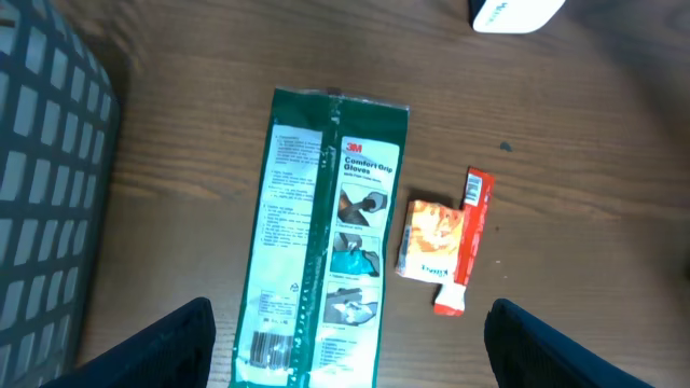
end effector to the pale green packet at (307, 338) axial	160 mm
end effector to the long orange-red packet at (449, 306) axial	198 mm
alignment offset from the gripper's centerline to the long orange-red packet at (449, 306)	103 mm right; 187 mm down
